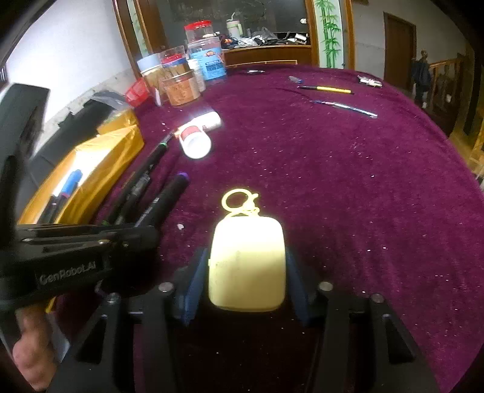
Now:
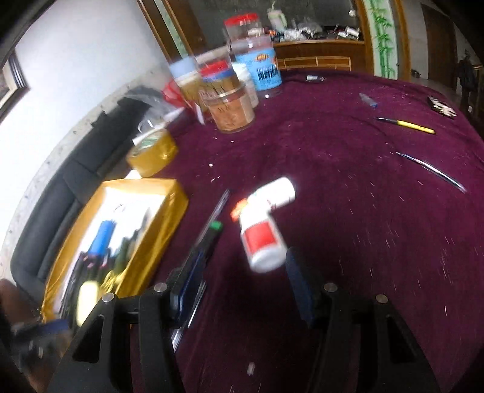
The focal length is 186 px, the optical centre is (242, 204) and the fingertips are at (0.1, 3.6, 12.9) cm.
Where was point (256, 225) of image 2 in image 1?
[188, 127]
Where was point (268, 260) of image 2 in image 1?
[195, 139]
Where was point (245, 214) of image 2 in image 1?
[182, 128]
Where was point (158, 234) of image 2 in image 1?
[116, 160]
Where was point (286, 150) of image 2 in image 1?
[220, 108]
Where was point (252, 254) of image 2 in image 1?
[184, 141]
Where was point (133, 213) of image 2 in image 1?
[95, 159]
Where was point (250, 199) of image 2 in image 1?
[188, 123]
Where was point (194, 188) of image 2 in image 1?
[149, 137]
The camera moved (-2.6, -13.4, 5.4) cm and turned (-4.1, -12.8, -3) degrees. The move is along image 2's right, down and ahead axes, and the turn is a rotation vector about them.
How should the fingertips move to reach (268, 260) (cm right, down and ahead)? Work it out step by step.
In image 1: (195, 139)
Lens distortion: small
With the camera's turn undone = (195, 139) rotated by (4.1, 12.8, 3) degrees = (241, 124)
Shift in y = 124 - 260 = -136 px
Pixels from centre = 124 - 204 = -80 px
Depth = (focal length * move down - pixels from centre * move ahead) / shift = (186 * (-13.4) - (-80) * 5.4) / (-136) = (-2492.4 - (-432)) / (-136) = -2060.4 / (-136) = 15.2 cm
Right of the camera ≈ 2.2 cm
Down from the camera ≈ 4.7 cm
Offset = (right, down, depth) - fingertips = (2.2, 4.7, 15.2) - (0.1, 3.6, 12.9) = (2.1, 1.1, 2.3) cm
Between the fingers? no
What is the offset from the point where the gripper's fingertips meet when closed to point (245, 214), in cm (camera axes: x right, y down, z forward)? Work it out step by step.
In image 1: (182, 128)
Lens distortion: too large to triangulate
Depth ≈ 18.2 cm
Right of the camera = (x - centre x) * depth / focal length = (245 - 242) * 18.2 / 186 = 0.3 cm
Down from the camera = (y - centre y) * depth / focal length = (214 - 204) * 18.2 / 186 = 1.0 cm
Offset = (right, down, depth) - fingertips = (0.3, 1.0, 18.2) - (0.1, 3.6, 12.9) = (0.2, -2.6, 5.3) cm
Between the fingers? no
